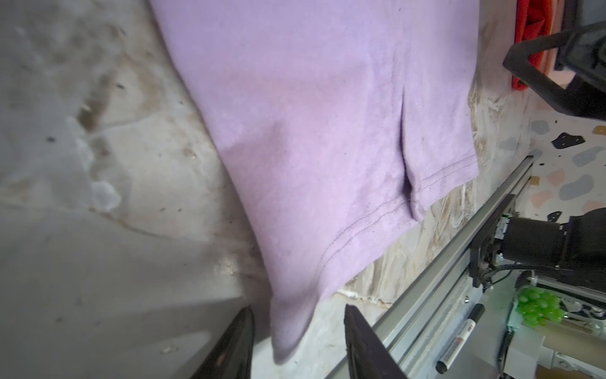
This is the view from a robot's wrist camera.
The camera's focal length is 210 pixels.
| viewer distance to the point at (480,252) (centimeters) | 28.1 |
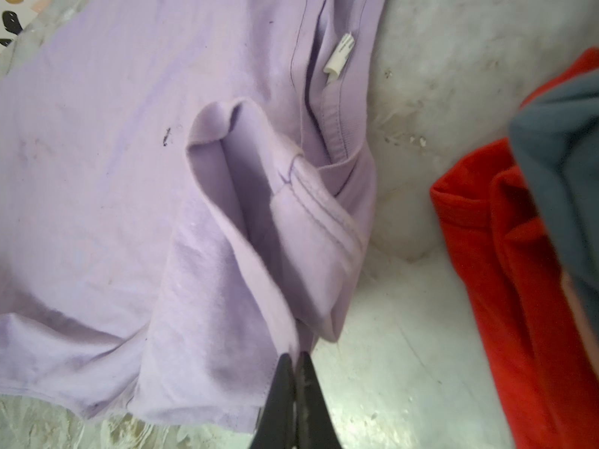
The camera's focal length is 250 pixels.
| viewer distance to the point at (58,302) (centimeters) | 28.2 |
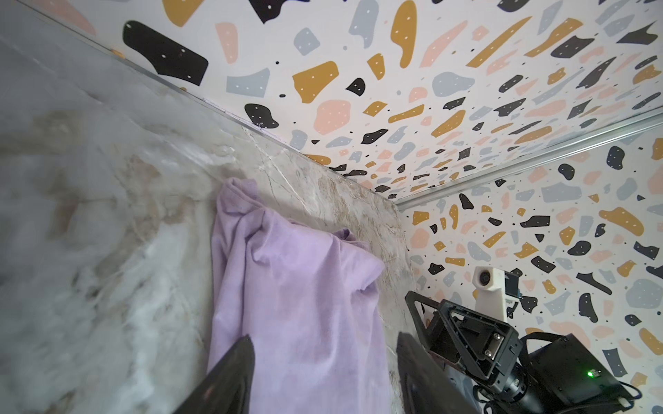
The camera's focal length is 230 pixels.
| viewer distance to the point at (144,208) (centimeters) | 14.7 |
